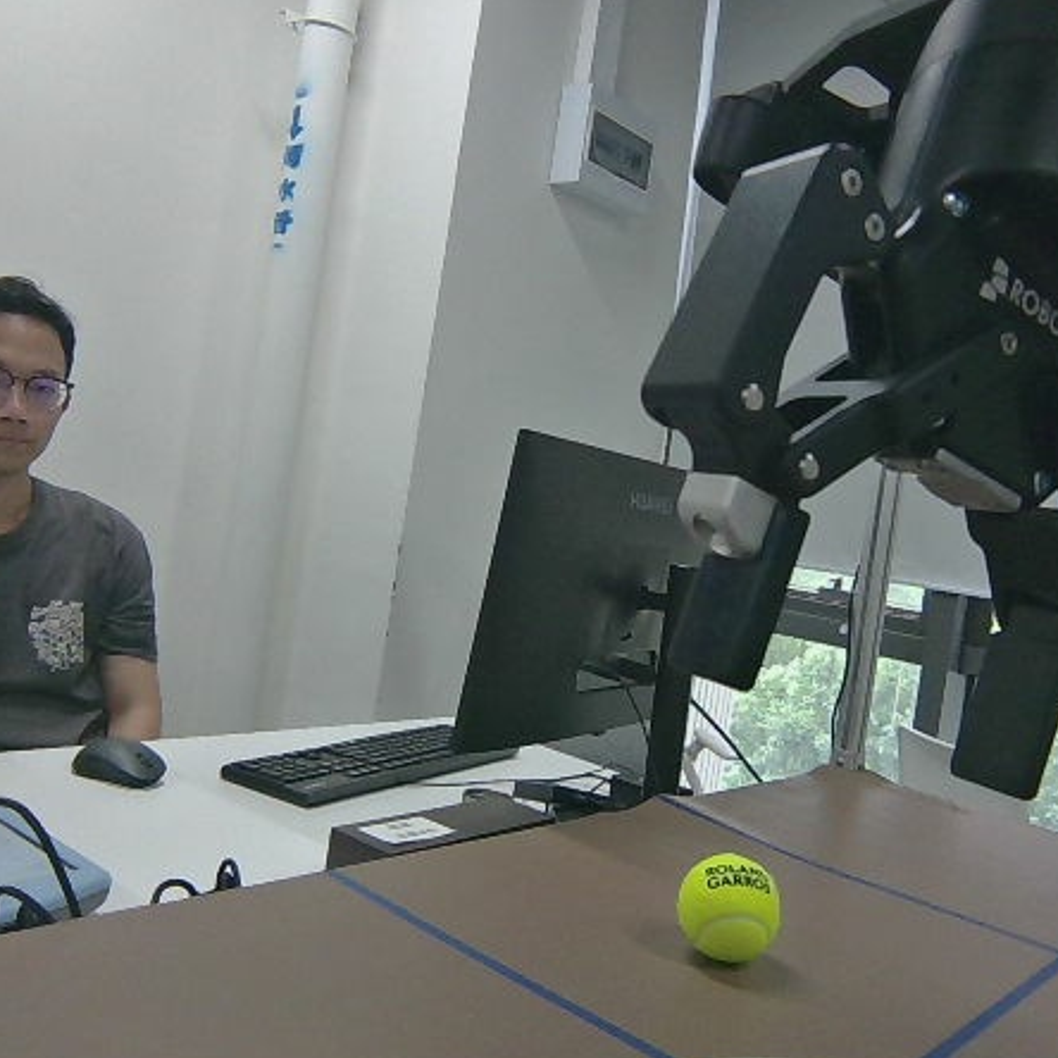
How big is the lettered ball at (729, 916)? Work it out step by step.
Actual size ≈ 6.7 cm
Opposite edges: (729, 854), (729, 961)
Size in the image = 961 − 854 = 107 px
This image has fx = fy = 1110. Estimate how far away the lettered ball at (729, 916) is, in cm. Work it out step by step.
Distance from the camera = focal length × actual size / size in the image = 1110 × 6.7 / 107 = 69.5 cm
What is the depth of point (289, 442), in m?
2.637
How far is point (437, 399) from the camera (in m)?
2.504
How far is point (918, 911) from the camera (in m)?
0.890
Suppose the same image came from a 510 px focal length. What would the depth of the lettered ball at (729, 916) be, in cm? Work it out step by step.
Distance from the camera = focal length × actual size / size in the image = 510 × 6.7 / 107 = 31.9 cm
